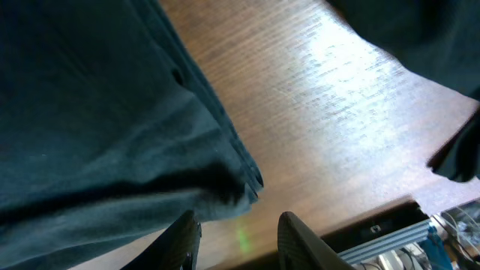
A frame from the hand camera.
TCP aim correction toward the dark cloth at 124,154 (centimeters; positive means right and down) = -5.7, -1.1
gripper advance to level with the dark cloth at 124,154 (centimeters) = 3.4
